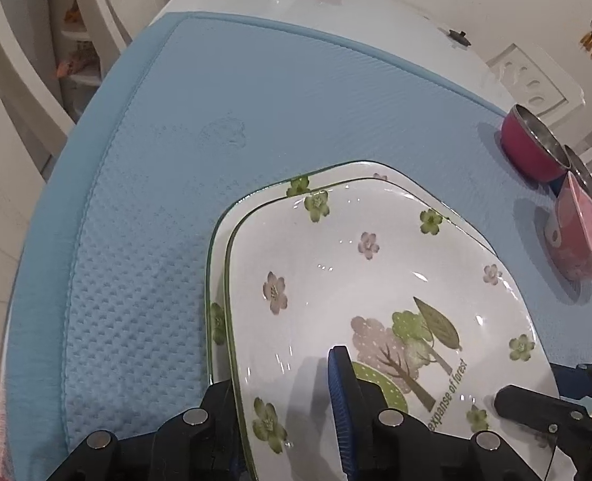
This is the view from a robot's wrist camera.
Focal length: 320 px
Operator: Which is nearest the camera out of the matching plate at x=218, y=258 and the blue mat at x=243, y=106?
A: the blue mat B: the matching plate
Robot: B
Operator: Depth estimate for the magenta steel bowl at x=533, y=143, please.
A: 150 centimeters B: 14 centimeters C: 68 centimeters D: 31 centimeters
Robot: D
Operator: Need the closer of pixel x=62, y=90 and pixel x=297, y=50 to the camera.
A: pixel x=62, y=90 B: pixel x=297, y=50
Robot: B
Operator: how far apart pixel x=498, y=37 and the matching plate at x=218, y=258
A: 116 centimeters B: 68 centimeters
Robot: A
Operator: Is pixel x=257, y=445 nearer the camera than pixel x=108, y=386, or is it the reverse?
A: pixel x=108, y=386 B: pixel x=257, y=445
Robot: B
Operator: dist the magenta steel bowl at x=533, y=143 to the blue mat at x=243, y=106?
A: 17 centimeters B: 24 centimeters C: 35 centimeters
Robot: C
Operator: At what distance from the camera does pixel x=498, y=37 appear?
A: 75 centimeters B: 37 centimeters
Robot: A
